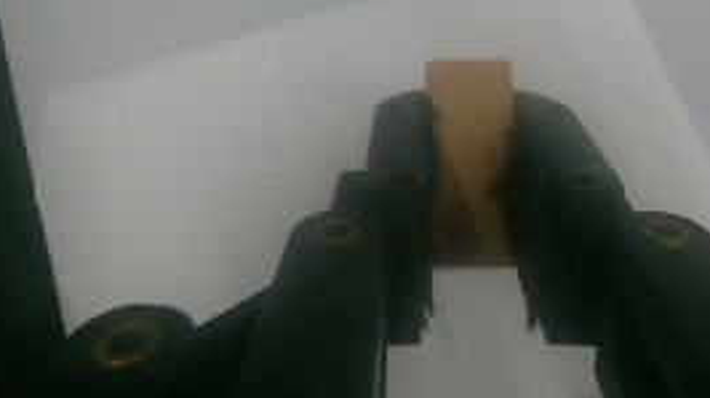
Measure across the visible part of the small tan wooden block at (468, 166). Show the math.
Actual span ~ 3.6 cm
Edge pixels: (468, 62), (468, 265)
Span in pixels = 265 - 62 = 203 px
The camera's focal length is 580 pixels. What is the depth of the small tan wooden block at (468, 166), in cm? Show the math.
Distance from the camera = focal length * actual span / span in pixels = 580 * 3.6 / 203 = 10.3 cm
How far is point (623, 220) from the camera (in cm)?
7.5
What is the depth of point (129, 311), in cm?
6.3
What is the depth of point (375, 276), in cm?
6.6
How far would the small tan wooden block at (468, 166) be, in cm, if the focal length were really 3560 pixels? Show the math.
Distance from the camera = focal length * actual span / span in pixels = 3560 * 3.6 / 203 = 63.1 cm
